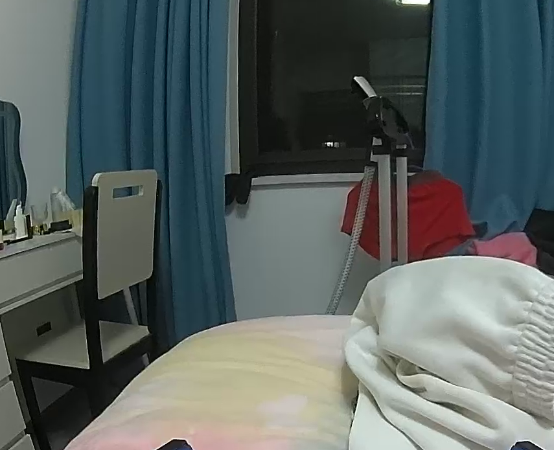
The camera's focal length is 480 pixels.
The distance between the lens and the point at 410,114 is 1.89 m.
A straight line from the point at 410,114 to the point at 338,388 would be 1.51 m long.
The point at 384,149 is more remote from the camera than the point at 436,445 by 0.97 m.
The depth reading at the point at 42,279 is 1.42 m.
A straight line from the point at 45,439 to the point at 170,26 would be 1.75 m long.
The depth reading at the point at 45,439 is 1.56 m.
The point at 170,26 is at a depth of 2.01 m.
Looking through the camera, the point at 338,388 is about 0.61 m away.
